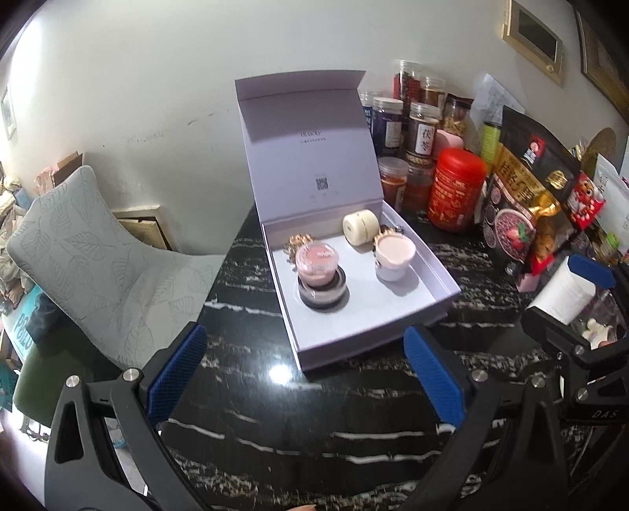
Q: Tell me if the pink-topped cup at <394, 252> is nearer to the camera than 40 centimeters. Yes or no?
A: Yes
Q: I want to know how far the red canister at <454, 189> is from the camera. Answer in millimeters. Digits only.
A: 368
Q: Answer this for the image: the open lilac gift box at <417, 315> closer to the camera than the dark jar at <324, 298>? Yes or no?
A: Yes
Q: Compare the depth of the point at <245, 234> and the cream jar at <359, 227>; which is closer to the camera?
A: cream jar at <359, 227>
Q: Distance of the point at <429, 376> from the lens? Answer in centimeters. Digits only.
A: 8.0
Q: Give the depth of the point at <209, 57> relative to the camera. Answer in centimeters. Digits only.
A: 40.6
